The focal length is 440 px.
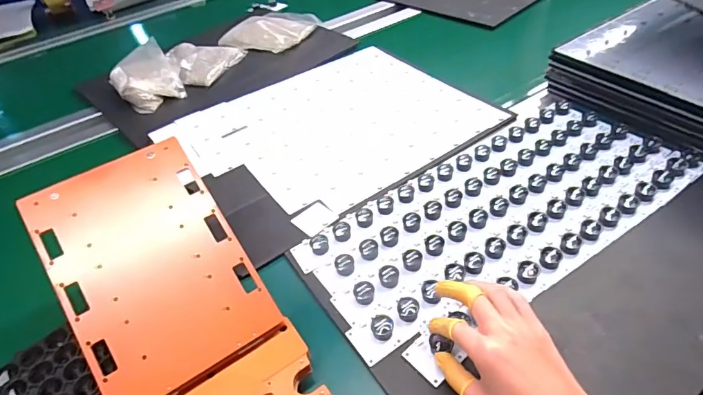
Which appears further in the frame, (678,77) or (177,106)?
(177,106)

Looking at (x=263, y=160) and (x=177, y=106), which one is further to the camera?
(x=177, y=106)

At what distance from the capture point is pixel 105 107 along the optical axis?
82.3 centimetres

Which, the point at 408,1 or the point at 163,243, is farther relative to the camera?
the point at 408,1

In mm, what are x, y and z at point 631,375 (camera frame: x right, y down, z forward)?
(250, 159, 388)

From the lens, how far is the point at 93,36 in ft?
3.818

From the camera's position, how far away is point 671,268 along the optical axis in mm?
458

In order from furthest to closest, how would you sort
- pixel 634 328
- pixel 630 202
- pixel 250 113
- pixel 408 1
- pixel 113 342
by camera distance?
pixel 408 1 → pixel 250 113 → pixel 630 202 → pixel 634 328 → pixel 113 342

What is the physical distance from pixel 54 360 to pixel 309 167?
381 mm

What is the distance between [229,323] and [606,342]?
0.354 m

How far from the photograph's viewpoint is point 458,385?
371 millimetres

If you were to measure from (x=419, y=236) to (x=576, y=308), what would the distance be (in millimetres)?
178

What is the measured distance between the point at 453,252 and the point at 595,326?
0.514 ft

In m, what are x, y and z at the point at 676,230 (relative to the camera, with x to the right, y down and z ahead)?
(0.364, 0.037, 0.491)

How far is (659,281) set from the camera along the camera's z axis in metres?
0.450

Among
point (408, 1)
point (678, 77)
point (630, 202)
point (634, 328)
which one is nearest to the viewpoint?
point (634, 328)

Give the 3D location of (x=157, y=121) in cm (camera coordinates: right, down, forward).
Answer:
(-33.7, -13.2, 75.8)

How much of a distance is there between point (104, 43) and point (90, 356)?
3.558 feet

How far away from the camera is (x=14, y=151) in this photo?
74.3 centimetres

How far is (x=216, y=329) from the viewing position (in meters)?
0.400

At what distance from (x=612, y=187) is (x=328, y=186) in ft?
1.187

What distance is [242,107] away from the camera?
30.03 inches

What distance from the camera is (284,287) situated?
1.602 feet
